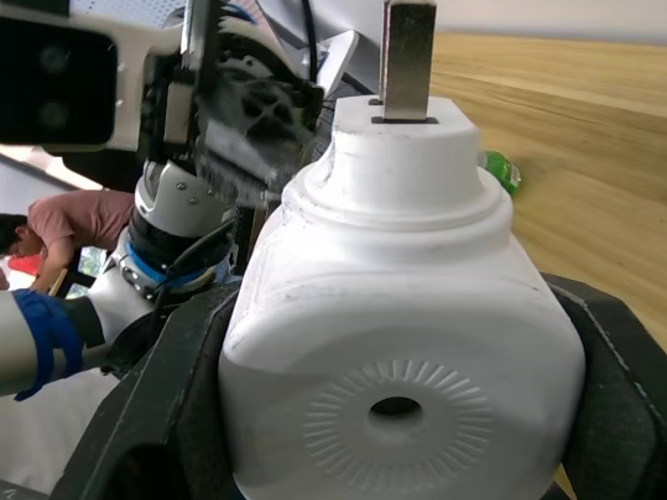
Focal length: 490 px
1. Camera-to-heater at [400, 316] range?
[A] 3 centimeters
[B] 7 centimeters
[B] 7 centimeters
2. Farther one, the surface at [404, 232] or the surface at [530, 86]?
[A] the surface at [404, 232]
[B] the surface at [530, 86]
[B] the surface at [530, 86]
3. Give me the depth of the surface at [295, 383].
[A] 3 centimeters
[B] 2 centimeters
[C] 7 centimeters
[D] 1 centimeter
[C] 7 centimeters
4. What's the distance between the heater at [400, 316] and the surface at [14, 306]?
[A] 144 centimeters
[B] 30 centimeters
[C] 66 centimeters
[B] 30 centimeters
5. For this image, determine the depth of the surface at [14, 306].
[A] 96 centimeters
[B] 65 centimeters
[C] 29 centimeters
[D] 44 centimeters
[C] 29 centimeters
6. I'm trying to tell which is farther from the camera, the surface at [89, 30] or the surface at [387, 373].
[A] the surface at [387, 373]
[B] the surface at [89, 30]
[B] the surface at [89, 30]
